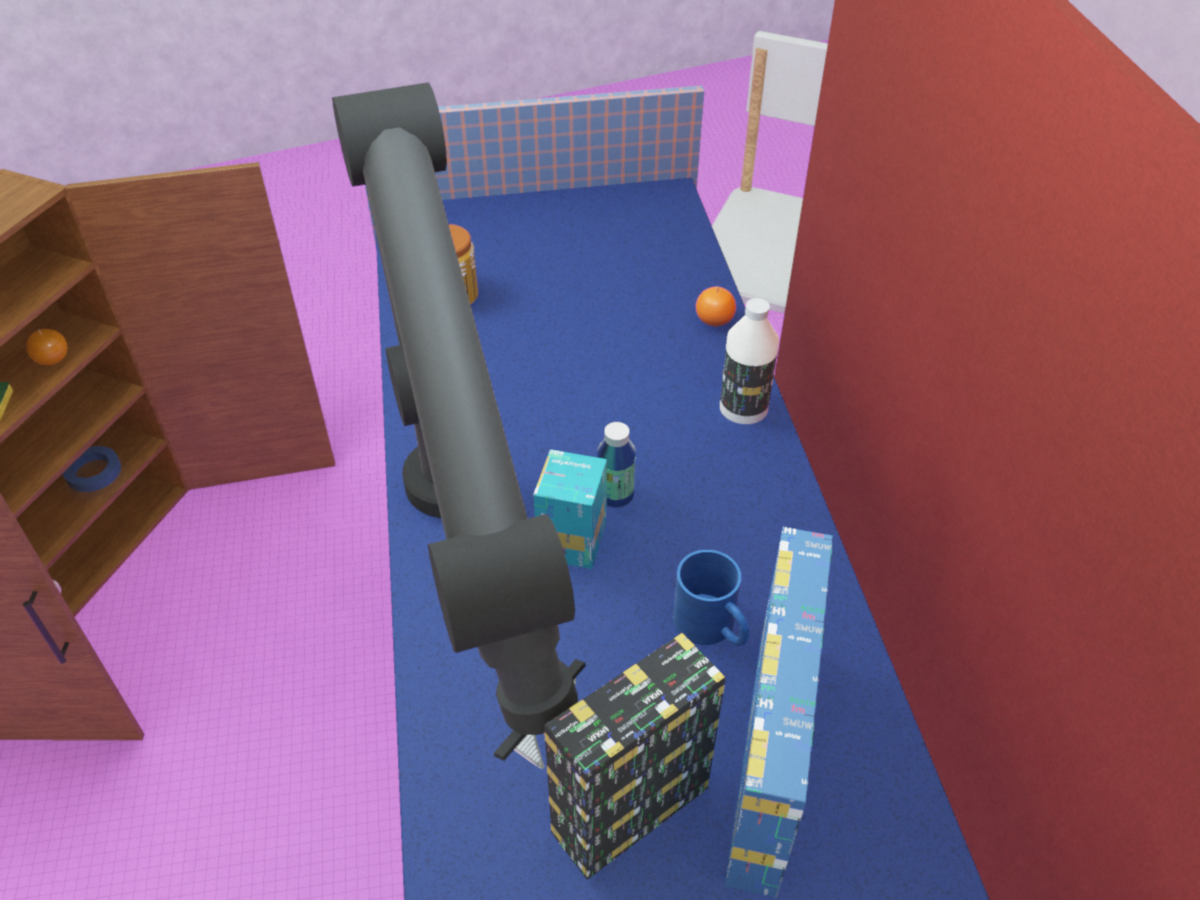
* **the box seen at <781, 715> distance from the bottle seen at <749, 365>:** 1.9 feet
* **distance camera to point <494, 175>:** 6.2 feet
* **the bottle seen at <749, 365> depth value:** 4.7 feet
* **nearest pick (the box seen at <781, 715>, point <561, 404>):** The box seen at <781, 715>
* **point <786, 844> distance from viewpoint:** 3.2 feet
